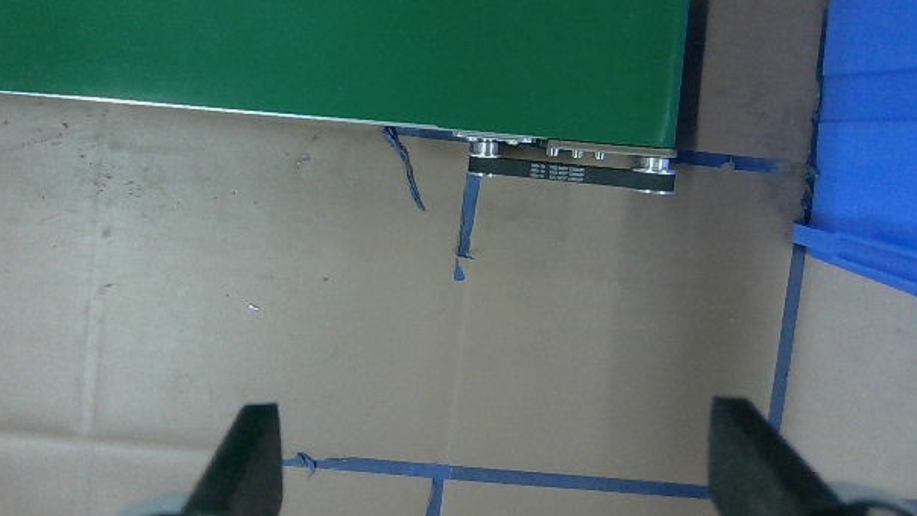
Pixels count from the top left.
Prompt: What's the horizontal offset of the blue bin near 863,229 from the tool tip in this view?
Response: Right 24.8 centimetres

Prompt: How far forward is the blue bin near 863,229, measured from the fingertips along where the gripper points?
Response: 27.4 centimetres

